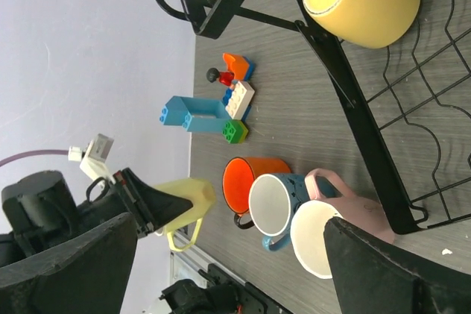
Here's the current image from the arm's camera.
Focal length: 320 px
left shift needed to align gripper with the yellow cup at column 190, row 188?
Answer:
Yes.
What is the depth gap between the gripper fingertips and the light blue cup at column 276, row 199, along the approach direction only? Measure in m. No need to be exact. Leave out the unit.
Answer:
0.19
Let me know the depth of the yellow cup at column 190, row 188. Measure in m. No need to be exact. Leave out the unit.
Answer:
0.54
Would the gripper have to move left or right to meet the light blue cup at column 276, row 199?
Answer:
right
